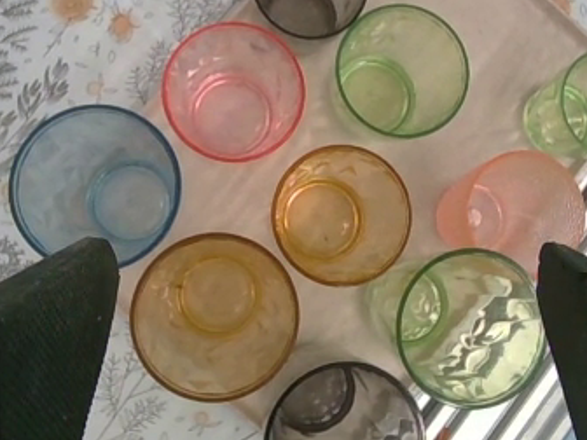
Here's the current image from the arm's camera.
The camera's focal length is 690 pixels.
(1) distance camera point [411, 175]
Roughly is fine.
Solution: I'd estimate 499 mm.
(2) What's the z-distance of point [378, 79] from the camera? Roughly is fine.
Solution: Close to 486 mm.
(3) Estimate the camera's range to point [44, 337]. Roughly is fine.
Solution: It's 114 mm away.
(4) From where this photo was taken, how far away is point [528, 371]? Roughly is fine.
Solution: That's 362 mm.
